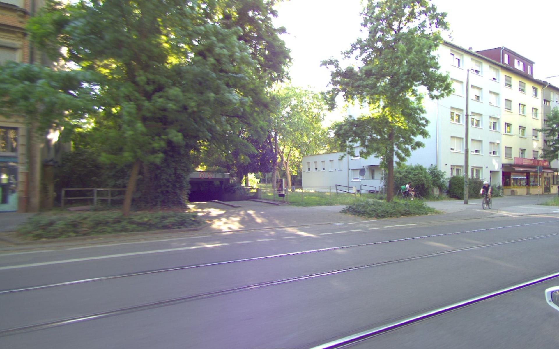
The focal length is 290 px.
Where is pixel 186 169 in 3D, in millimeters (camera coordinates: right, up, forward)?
(-5172, 400, 15642)

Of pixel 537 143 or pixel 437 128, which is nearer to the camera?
pixel 437 128

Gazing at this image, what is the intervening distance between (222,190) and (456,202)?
21.1m

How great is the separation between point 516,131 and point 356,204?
35.8m

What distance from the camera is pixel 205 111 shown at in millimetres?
8979

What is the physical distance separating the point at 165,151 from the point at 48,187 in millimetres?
5330

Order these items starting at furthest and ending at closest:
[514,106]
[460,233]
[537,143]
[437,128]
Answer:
1. [537,143]
2. [514,106]
3. [437,128]
4. [460,233]

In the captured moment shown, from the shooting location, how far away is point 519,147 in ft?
124

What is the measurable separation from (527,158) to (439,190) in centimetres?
1890

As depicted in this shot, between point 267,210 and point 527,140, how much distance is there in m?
41.9

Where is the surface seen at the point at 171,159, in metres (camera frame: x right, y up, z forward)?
(-5.73, 0.86, 14.87)

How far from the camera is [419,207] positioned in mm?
15341

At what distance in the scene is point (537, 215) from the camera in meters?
13.1

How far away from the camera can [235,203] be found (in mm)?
17433

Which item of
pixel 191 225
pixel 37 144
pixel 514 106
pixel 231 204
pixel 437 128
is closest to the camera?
pixel 191 225

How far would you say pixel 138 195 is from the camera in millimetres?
14723

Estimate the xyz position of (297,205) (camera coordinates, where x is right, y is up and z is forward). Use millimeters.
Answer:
(966, -1698, 17559)

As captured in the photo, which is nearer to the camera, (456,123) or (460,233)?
(460,233)

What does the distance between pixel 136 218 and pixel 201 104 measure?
4159 millimetres

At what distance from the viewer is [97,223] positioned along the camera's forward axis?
8776 millimetres

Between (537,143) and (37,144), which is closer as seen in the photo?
(37,144)

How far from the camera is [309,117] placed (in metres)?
47.5

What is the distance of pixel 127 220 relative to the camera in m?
9.39
